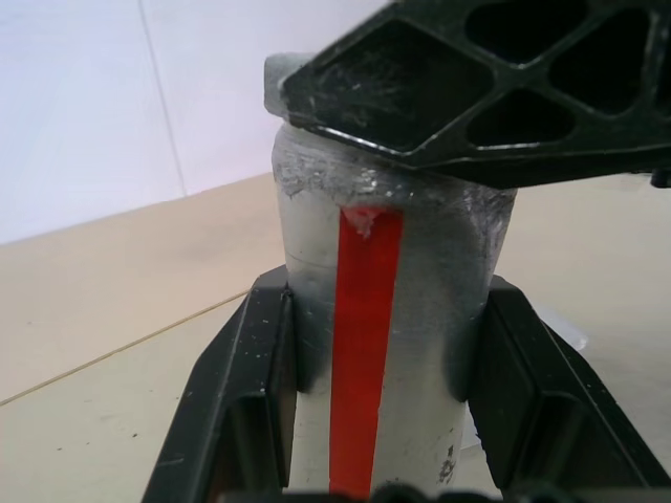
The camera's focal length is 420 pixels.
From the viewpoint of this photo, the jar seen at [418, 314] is 7 centimeters away.
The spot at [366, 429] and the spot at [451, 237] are 4 centimeters apart.
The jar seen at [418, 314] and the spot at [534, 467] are 3 centimeters apart.
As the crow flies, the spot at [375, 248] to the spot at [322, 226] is 1 centimeter.
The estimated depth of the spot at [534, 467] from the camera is 6 centimeters.
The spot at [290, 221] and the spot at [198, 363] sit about 3 centimeters from each other.
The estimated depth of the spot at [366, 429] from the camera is 8 centimeters.
